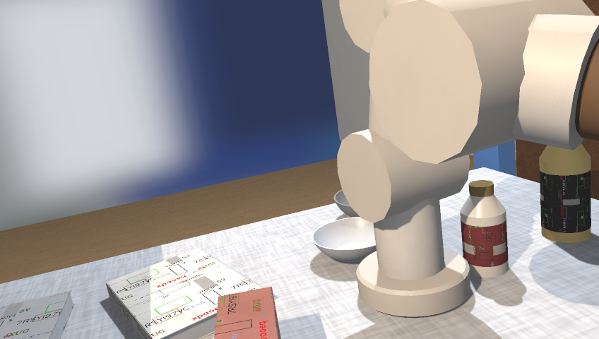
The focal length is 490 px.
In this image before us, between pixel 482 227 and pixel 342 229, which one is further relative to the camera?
pixel 342 229

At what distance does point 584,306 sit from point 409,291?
191 millimetres

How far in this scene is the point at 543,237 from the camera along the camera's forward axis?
2.365 ft

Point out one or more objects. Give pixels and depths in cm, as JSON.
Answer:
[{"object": "bowl", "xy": [346, 239], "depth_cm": 80.0}, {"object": "book", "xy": [176, 296], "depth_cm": 65.8}, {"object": "bottle", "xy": [484, 231], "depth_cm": 61.8}]

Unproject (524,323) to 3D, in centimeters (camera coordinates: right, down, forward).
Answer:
(24.3, 16.6, 52.8)

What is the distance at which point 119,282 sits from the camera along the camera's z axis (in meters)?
0.73

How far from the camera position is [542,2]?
0.31 metres

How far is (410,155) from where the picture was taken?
0.34 metres

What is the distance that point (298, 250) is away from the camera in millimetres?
807

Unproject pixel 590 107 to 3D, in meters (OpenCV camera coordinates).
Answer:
(0.165, -0.035, 0.278)

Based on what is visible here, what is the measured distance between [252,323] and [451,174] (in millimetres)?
277

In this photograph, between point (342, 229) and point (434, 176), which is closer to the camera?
point (434, 176)

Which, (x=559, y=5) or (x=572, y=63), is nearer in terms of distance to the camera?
(x=572, y=63)

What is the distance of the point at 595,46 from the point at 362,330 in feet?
1.28

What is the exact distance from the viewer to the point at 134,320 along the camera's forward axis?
2.043 feet

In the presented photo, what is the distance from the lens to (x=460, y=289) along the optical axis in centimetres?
57.3

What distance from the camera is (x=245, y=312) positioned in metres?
0.49

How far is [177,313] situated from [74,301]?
0.23 meters
